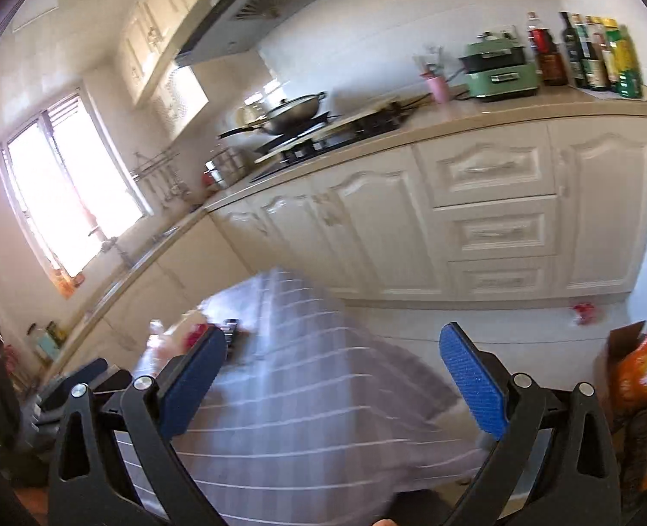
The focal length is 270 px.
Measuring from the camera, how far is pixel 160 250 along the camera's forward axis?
48.24 inches

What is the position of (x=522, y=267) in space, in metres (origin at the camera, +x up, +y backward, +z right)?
(-0.023, -0.729, 0.686)

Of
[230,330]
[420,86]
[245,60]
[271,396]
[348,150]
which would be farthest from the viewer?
[245,60]

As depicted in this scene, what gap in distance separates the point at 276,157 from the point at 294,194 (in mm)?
702

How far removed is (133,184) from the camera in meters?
1.55

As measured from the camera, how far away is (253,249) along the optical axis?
1.49 m

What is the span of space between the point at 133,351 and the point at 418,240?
1.45 metres

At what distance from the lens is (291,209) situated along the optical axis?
110.4 centimetres

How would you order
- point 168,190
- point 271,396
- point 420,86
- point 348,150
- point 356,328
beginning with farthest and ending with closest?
point 168,190 > point 420,86 > point 348,150 > point 356,328 > point 271,396

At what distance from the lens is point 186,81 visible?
3.868 feet

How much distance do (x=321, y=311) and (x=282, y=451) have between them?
0.20m

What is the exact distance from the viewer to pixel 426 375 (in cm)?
34.5

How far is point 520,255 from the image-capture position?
709mm

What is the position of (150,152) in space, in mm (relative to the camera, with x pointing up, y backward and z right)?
(840, -1608, -1359)

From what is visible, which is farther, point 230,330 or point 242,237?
point 242,237

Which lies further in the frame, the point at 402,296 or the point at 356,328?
the point at 402,296

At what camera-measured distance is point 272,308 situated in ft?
1.41

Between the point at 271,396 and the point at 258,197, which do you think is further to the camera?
the point at 258,197

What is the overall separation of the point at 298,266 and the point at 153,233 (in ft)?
3.96

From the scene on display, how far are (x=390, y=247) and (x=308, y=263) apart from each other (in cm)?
47.0

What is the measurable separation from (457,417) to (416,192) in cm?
77.1

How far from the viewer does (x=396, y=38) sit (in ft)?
2.72

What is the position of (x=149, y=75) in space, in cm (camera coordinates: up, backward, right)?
(118.4, -110.3, -114.5)
